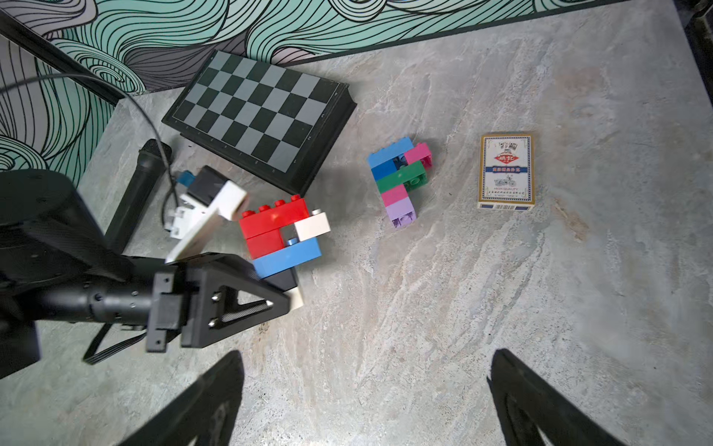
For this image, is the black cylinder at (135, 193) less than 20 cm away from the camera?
nope
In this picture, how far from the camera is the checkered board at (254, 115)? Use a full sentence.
The camera is separated from the checkered board at (254, 115) by 42.0 cm.
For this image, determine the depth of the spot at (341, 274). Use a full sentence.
The picture puts the spot at (341, 274) at a depth of 33.6 cm.
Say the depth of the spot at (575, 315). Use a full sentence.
The camera is separated from the spot at (575, 315) by 25.1 cm.
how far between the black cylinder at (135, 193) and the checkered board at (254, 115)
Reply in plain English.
Straight-line distance, the black cylinder at (135, 193) to the checkered board at (254, 115): 27.7 cm.
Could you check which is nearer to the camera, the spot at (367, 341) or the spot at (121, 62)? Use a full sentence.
Comparing the spot at (367, 341) with the spot at (121, 62), the nearer to the camera is the spot at (367, 341).
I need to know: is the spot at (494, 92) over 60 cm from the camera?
nope
